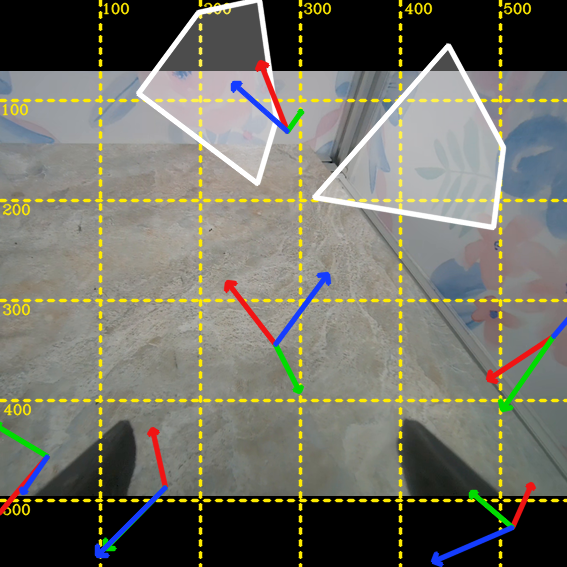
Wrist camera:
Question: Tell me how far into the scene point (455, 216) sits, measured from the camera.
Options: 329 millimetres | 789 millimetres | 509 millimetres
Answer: 329 millimetres

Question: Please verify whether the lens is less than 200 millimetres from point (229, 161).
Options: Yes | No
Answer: No

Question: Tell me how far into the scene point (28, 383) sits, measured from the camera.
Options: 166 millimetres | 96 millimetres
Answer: 166 millimetres

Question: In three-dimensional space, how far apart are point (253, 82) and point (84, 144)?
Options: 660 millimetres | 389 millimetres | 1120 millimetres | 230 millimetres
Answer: 230 millimetres

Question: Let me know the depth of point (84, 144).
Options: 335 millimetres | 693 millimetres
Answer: 335 millimetres

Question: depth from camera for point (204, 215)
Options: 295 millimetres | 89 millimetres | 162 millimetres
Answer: 295 millimetres

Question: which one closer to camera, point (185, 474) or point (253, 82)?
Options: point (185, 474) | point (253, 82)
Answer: point (185, 474)

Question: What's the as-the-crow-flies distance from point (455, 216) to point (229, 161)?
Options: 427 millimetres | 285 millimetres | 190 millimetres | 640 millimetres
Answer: 285 millimetres

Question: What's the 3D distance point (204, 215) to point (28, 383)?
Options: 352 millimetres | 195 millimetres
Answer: 195 millimetres

